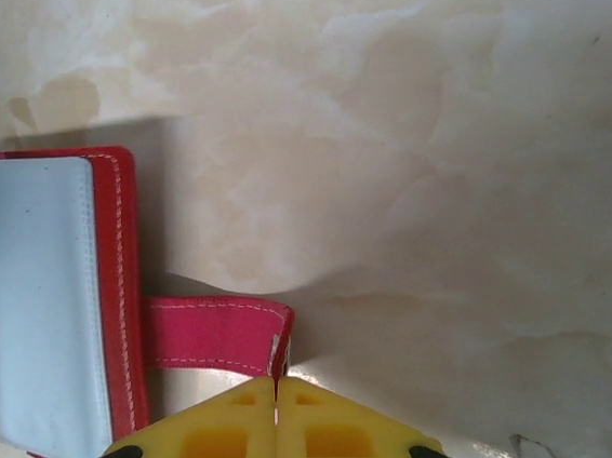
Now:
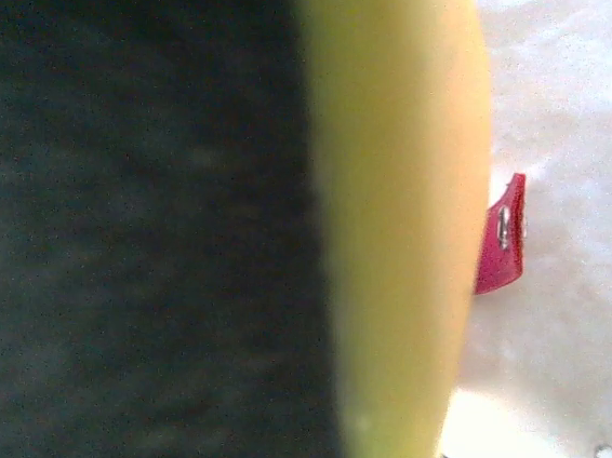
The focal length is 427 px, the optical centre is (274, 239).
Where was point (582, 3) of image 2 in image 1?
[253, 20]
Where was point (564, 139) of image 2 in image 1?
[254, 163]
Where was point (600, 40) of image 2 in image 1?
[271, 60]
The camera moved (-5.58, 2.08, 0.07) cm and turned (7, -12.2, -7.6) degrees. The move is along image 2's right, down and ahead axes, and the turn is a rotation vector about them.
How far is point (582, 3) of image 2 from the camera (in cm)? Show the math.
Same point in image 1: (253, 20)
Lens distortion: small
With the camera's turn undone = (253, 20) rotated by (-7, 12.2, 7.6) degrees = (368, 84)
Parallax in x = 368 - 582 = -214 px
Pixels from centre = 368 - 274 = 94 px
Depth = (focal length * move right - pixels from centre * move ahead) / parallax = (427 * (-5.58) - 94 * 0.07) / (-214) = (-2382.66 - 6.58) / (-214) = -2389.24 / (-214) = 11.2 cm
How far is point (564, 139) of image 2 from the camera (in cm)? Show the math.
Same point in image 1: (254, 163)
Lens distortion: small
With the camera's turn undone = (254, 163) rotated by (-7, 12.2, 7.6) degrees = (352, 219)
Parallax in x = 352 - 564 = -212 px
Pixels from centre = 352 - 274 = 78 px
Depth = (focal length * move right - pixels from centre * move ahead) / parallax = (427 * (-5.58) - 78 * 0.07) / (-212) = (-2382.66 - 5.46) / (-212) = -2388.12 / (-212) = 11.3 cm
